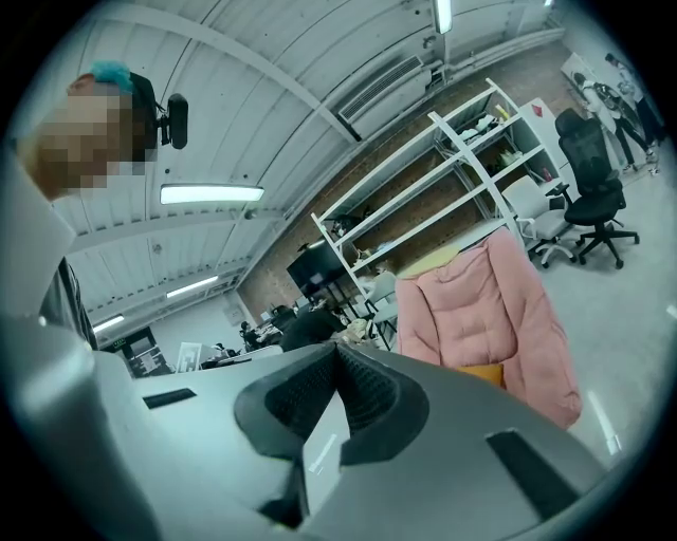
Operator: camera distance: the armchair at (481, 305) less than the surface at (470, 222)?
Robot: yes
